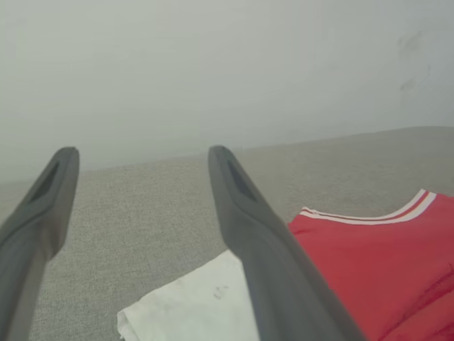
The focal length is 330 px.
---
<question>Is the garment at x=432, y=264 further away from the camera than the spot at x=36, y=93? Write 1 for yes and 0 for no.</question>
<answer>0</answer>
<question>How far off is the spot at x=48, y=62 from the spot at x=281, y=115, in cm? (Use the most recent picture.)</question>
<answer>45 cm</answer>
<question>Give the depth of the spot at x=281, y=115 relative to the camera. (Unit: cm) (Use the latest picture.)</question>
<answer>69 cm</answer>
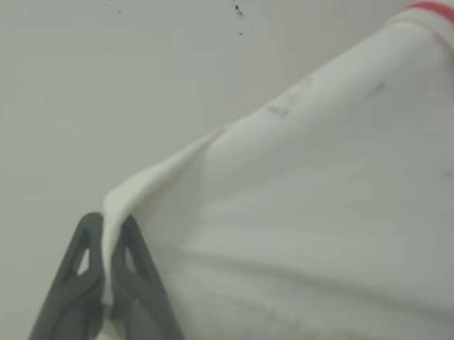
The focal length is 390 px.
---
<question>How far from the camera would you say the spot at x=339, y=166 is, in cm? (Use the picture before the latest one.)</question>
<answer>46 cm</answer>
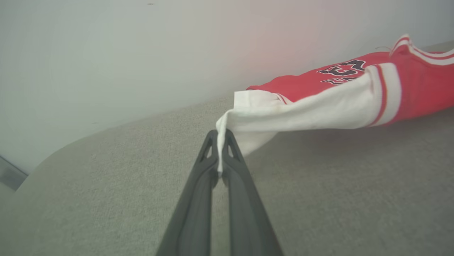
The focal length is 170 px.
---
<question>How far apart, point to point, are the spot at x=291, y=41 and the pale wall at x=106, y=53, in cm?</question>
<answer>43 cm</answer>
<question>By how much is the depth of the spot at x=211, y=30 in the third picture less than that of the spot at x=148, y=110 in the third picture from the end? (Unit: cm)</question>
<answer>18 cm</answer>
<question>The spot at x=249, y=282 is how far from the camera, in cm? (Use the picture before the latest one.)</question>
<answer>13 cm</answer>
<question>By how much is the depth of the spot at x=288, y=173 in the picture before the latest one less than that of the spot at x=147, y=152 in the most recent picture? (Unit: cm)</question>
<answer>10 cm</answer>
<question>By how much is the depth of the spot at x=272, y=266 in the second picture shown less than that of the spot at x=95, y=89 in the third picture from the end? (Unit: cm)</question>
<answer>37 cm</answer>
